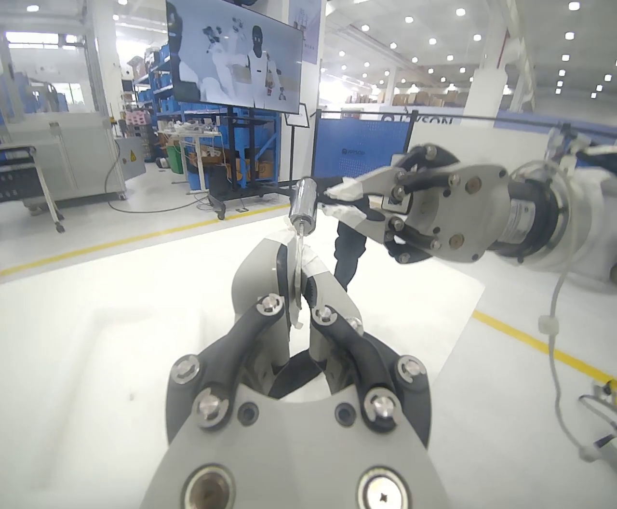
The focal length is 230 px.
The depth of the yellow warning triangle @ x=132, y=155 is 308.0 cm.
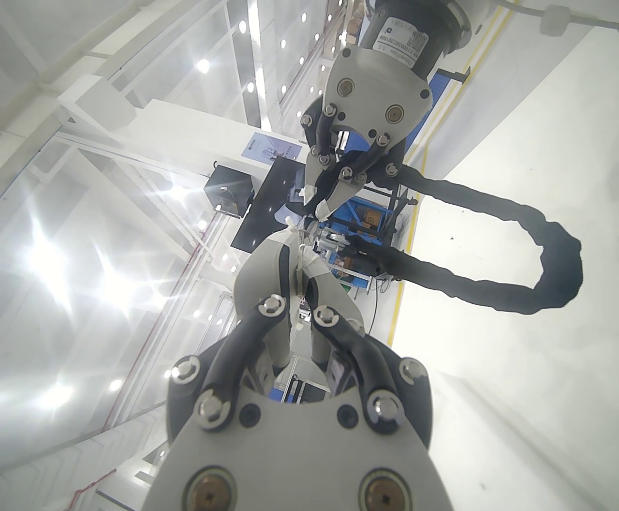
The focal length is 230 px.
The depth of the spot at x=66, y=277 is 368.3 cm.
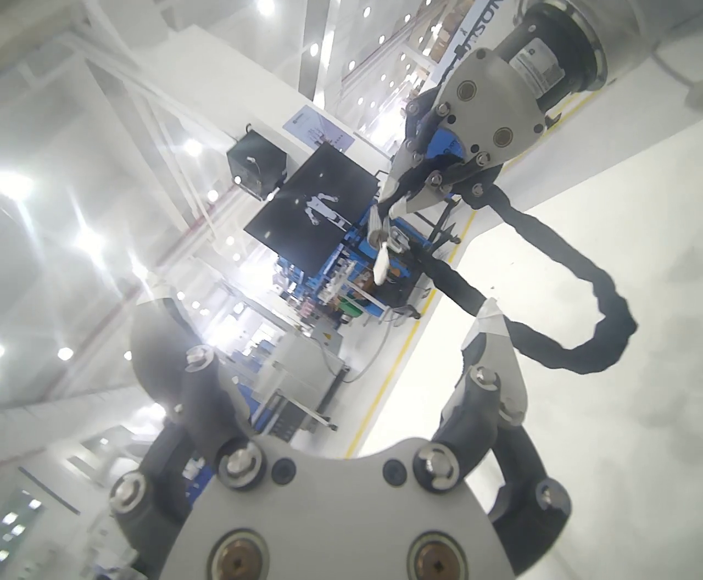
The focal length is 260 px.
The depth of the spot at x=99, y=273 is 445.8 cm.
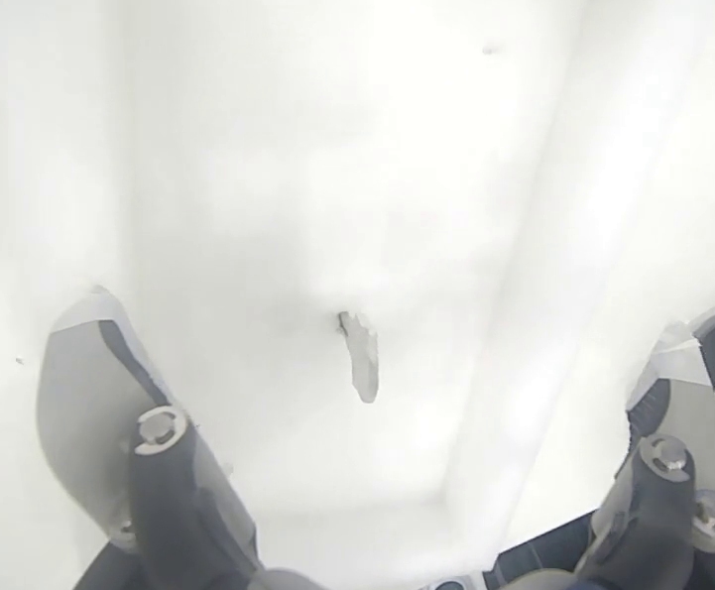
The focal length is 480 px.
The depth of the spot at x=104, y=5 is 12.3 cm.
